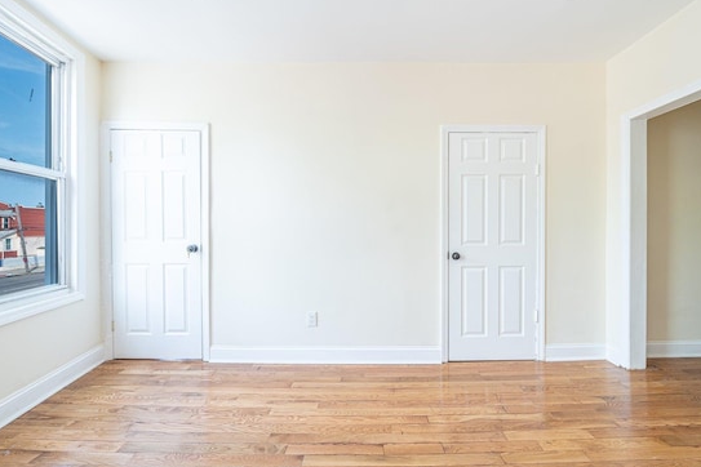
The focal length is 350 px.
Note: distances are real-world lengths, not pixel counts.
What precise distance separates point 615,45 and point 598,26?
442 millimetres

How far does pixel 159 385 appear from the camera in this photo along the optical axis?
2515 mm

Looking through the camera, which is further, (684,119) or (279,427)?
(684,119)

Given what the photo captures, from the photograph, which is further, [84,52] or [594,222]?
[594,222]

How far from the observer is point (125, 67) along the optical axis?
2816 millimetres

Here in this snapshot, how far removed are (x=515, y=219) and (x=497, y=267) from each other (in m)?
0.44

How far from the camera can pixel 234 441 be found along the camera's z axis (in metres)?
1.90

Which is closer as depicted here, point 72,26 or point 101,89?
point 72,26

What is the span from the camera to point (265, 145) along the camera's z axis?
2.93 m

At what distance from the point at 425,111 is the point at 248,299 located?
7.34 ft

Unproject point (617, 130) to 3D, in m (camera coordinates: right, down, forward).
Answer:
(2.21, -0.86, 3.04)

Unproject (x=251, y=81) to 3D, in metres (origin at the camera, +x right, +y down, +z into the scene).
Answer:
(-0.87, -1.31, 2.90)

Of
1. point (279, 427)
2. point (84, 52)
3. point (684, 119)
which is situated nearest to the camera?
point (279, 427)

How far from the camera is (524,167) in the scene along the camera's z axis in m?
3.09

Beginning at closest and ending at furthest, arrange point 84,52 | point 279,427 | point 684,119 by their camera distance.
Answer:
point 279,427
point 84,52
point 684,119

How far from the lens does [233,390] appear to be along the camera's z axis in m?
2.49

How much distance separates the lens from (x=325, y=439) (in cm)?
196

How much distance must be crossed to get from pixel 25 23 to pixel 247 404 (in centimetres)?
288

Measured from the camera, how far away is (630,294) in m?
2.97

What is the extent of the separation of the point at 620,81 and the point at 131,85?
411cm

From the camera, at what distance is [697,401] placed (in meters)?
2.49

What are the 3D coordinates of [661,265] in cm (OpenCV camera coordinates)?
(267, 27, 322)

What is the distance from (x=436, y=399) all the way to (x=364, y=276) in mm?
1068
